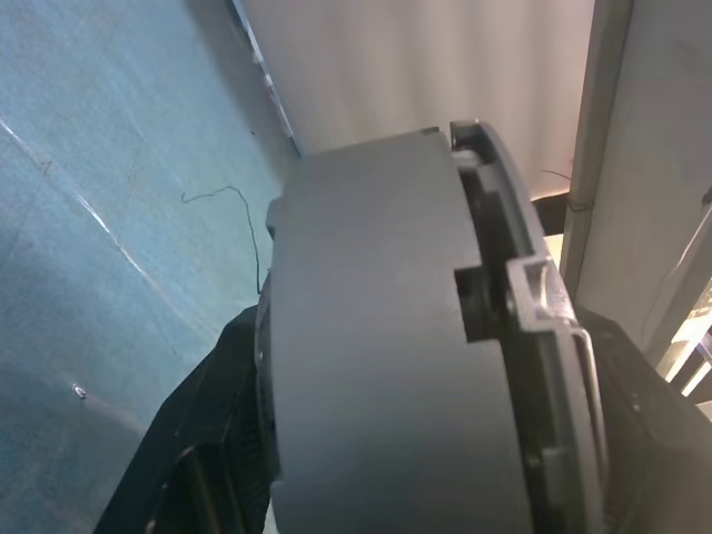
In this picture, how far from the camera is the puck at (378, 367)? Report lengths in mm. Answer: 59 mm
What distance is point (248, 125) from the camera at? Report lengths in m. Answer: 0.415 m
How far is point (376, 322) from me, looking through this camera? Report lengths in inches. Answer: 2.4 in
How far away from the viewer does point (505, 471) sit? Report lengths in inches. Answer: 2.2 in
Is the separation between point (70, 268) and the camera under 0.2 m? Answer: yep
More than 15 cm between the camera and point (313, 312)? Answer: nope
